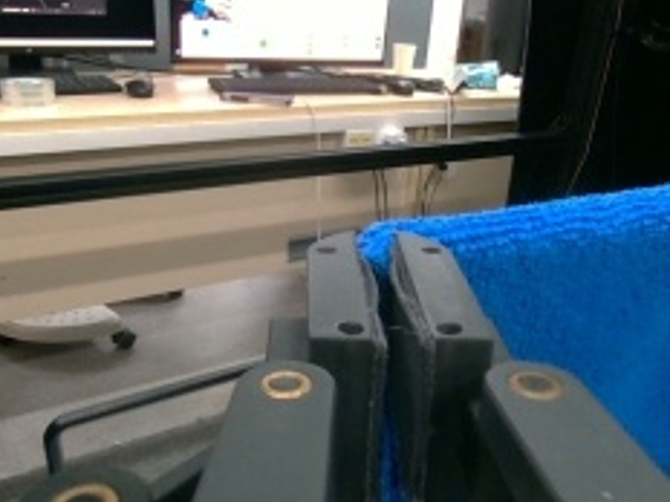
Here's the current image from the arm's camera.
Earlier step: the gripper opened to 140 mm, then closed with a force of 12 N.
Prompt: How far off is the wooden desk at (x=131, y=235) from whoever took this picture?
Response: 133.9 centimetres

Prompt: quick check: the point at (x=506, y=454) or the point at (x=316, y=53) closer to cam?
Response: The point at (x=506, y=454)

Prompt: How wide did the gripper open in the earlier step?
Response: 140 mm

Prompt: What distance separates the point at (x=319, y=76) from the camera?
Response: 169.9 centimetres

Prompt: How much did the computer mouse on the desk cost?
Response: The photo can't tell me what the mouse cost.

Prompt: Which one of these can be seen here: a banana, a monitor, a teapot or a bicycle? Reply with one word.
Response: Monitor

Prompt: What's the distance to the point at (x=524, y=315) from the camera position?
Response: 13.5 centimetres

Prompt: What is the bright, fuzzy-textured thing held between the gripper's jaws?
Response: A blue cloth, like a towel

